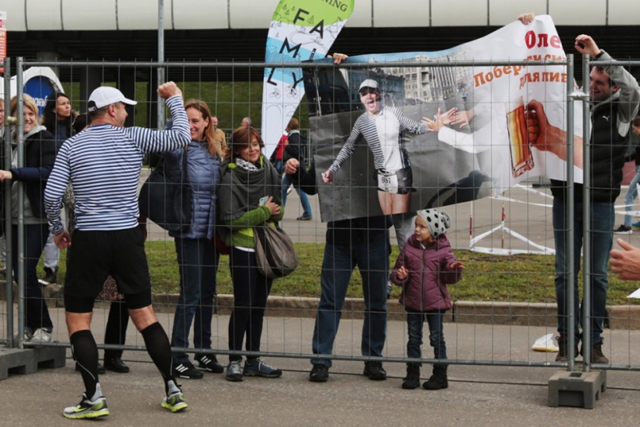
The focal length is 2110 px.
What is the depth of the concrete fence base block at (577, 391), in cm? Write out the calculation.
Edge pixels: (548, 389), (605, 389)
Physical size ~ 34.3 cm
Size in the image = 605 - 548 = 57 px
Depth = focal length * physical size / size in the image = 2110 * 34.3 / 57 = 1269.7 cm
